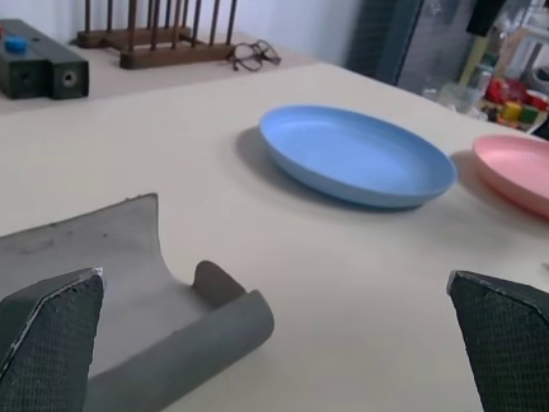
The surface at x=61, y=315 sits 3in from the camera.
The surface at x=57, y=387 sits 3in from the camera.
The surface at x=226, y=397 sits 9in from the camera.
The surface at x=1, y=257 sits 9in from the camera.
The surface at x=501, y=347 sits 3in from the camera.
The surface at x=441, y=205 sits 18in from the camera.
